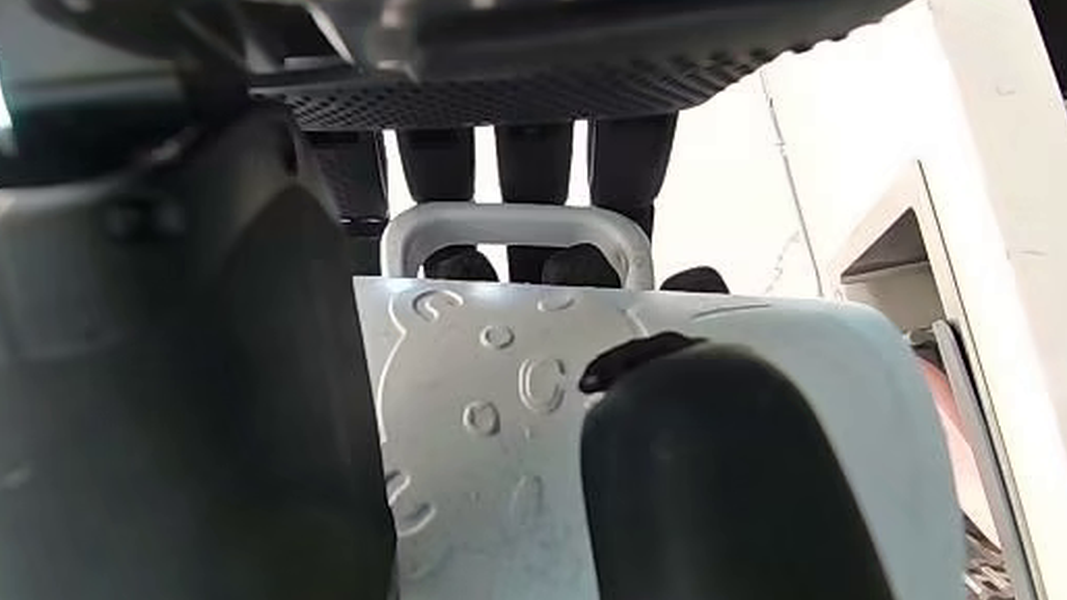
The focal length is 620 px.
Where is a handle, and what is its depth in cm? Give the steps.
Pixel: (426, 229)
Edge pixels: (383, 236), (650, 250)
Size in pixels = √((650 - 383)² + (250 - 236)²) = 267 px
Real size ≈ 5.6 cm
Depth = focal length × real size / size in pixels = 620 × 5.6 / 267 = 13.0 cm
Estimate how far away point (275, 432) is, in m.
0.053
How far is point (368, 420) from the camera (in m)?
0.064
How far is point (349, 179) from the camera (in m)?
0.129
